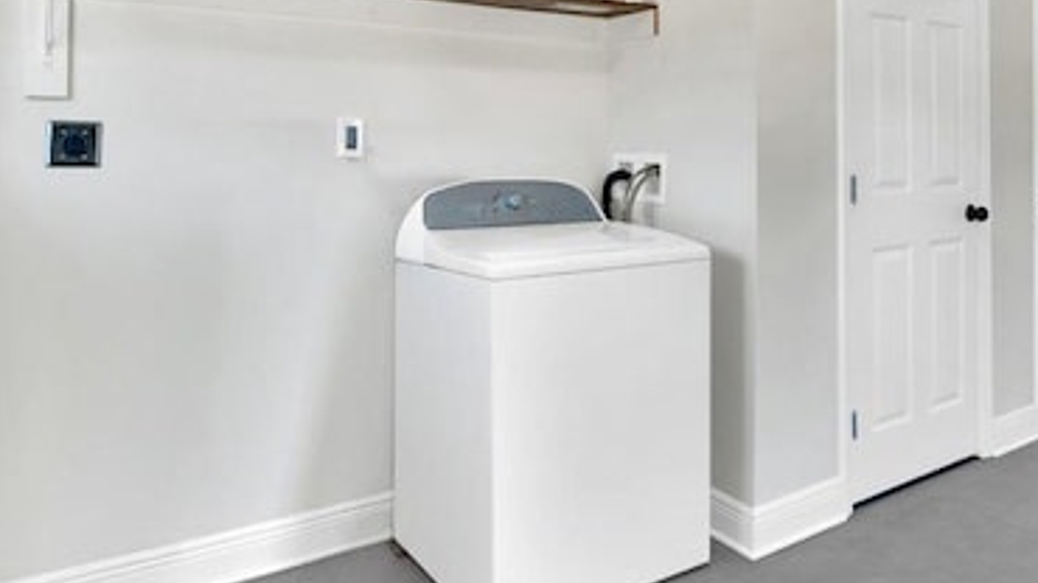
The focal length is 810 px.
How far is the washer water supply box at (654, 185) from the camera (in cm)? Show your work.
Edge pixels: (613, 165), (671, 165)
Real size ≈ 19.5 cm
Size in pixels = 671 - 613 = 58 px
Depth = focal length · real size / size in pixels = 810 · 19.5 / 58 = 272.3 cm
